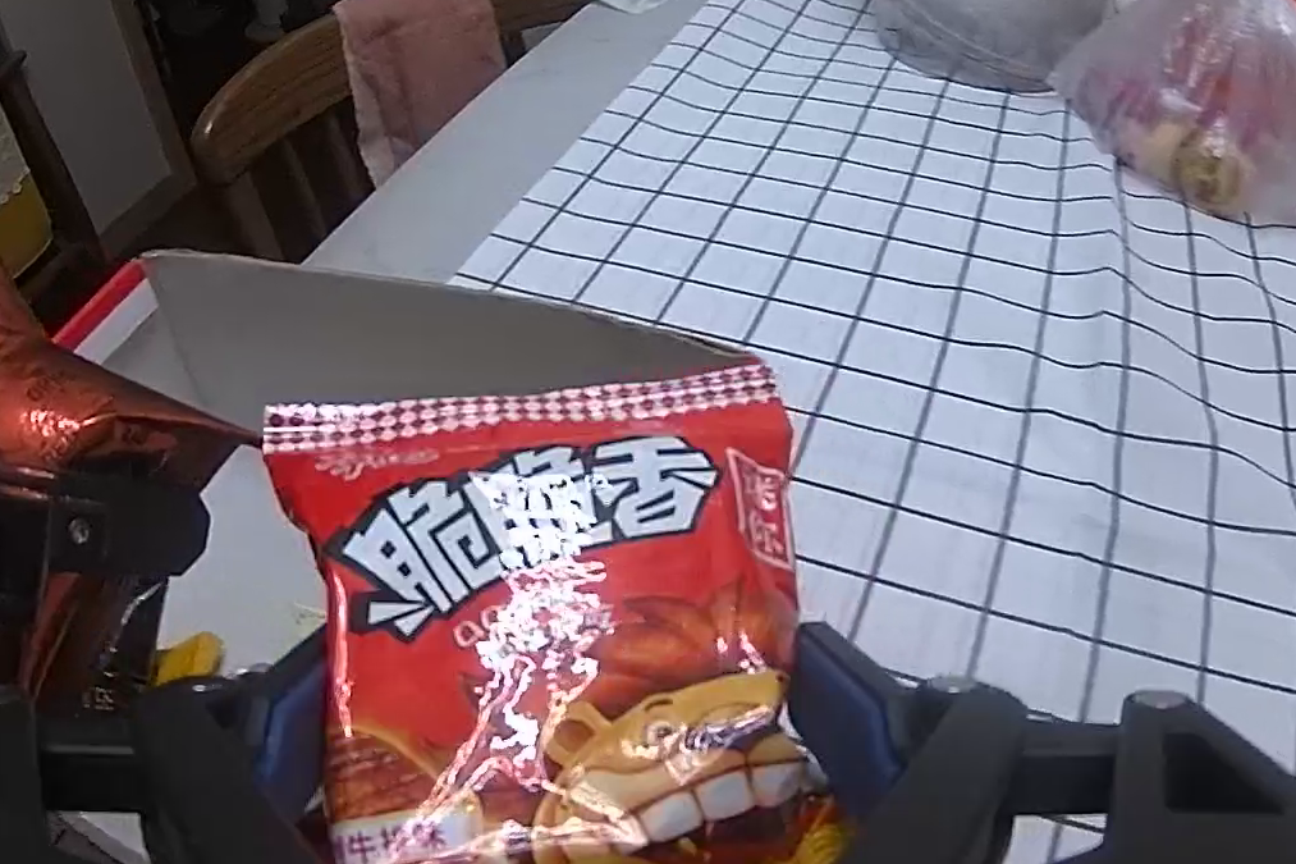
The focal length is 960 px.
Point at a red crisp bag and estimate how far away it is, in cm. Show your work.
Pixel: (554, 583)
Opposite edges: (330, 677), (795, 618)
Apparent span = √((795 - 330)² + (677 - 618)²) = 469 px
Real span ≈ 6.5 cm
Depth = focal length × real span / apparent span = 960 × 6.5 / 469 = 13.3 cm
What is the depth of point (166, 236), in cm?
207.3
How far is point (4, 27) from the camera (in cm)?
161.0
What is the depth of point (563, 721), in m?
0.120
